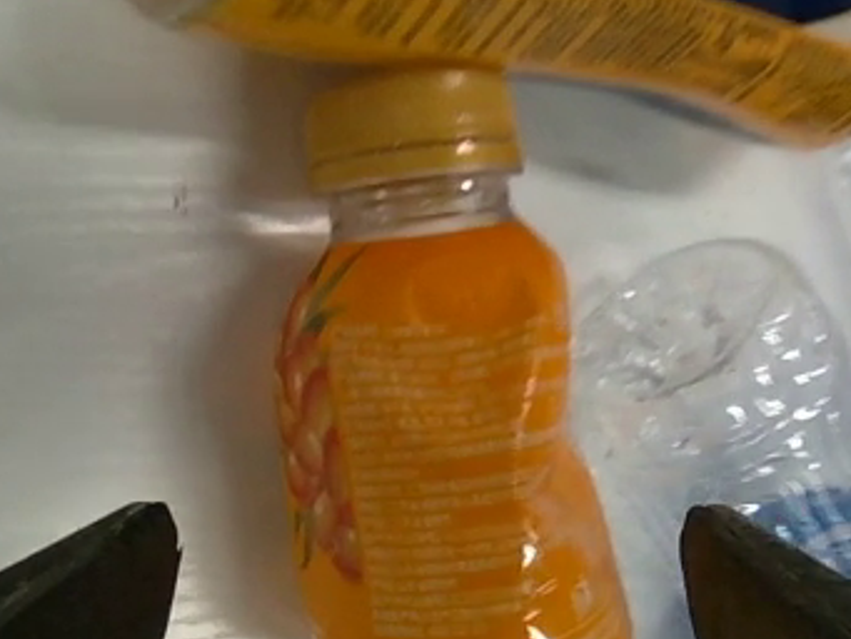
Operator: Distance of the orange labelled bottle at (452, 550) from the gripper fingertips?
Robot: 1.3 cm
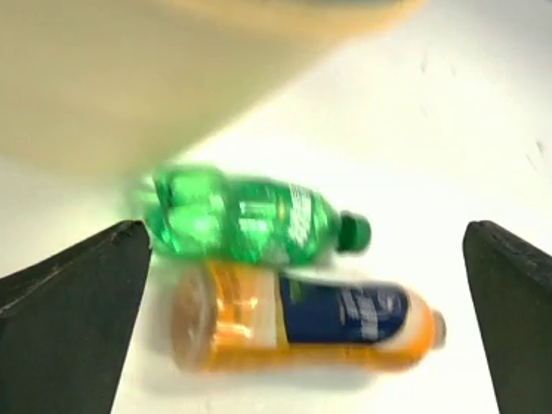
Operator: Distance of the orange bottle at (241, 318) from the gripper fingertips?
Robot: 19.2 cm
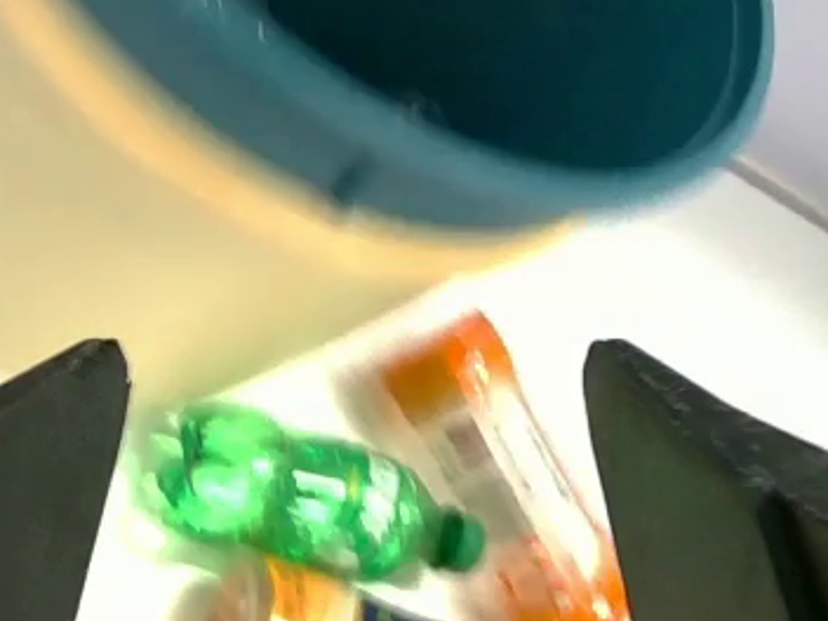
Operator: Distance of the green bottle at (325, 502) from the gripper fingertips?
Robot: 26.0 cm
